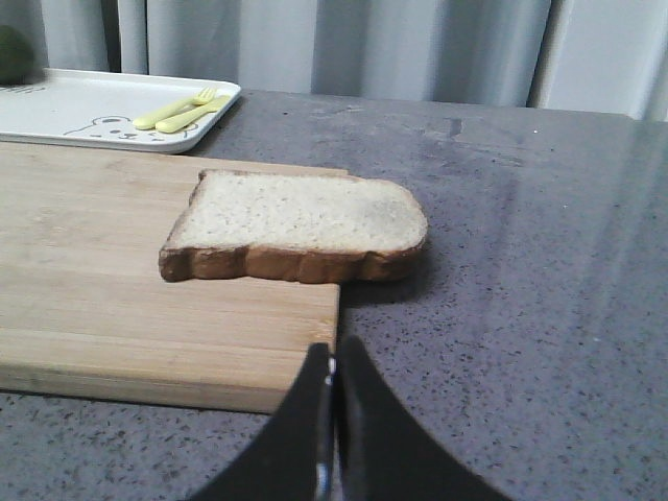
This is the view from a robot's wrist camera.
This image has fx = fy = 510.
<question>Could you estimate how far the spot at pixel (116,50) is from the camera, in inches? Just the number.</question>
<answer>28.5</answer>
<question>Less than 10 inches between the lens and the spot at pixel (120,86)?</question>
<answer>no</answer>
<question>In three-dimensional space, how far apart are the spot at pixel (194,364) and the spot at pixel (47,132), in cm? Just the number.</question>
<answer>37.6</answer>
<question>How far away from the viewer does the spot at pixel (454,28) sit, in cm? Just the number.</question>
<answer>68.5</answer>
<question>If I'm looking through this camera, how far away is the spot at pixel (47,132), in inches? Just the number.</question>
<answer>18.8</answer>
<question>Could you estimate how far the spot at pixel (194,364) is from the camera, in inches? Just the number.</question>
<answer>7.9</answer>
